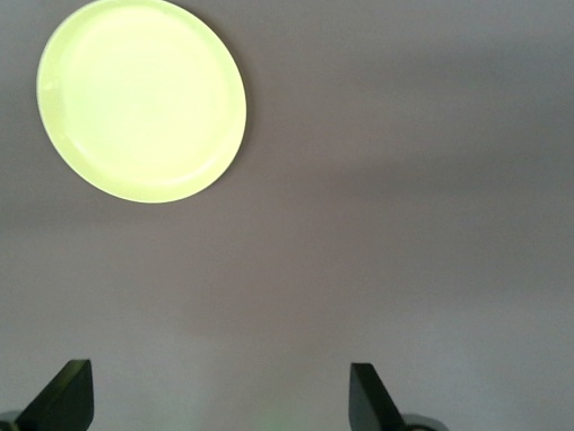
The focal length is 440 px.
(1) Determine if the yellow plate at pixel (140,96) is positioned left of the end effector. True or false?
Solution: true
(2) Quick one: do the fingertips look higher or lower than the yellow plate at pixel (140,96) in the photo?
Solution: lower
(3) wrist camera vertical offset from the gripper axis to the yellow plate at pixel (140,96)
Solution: 5 inches up
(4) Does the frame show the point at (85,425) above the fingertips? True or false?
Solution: false
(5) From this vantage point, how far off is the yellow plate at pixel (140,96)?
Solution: around 16 inches
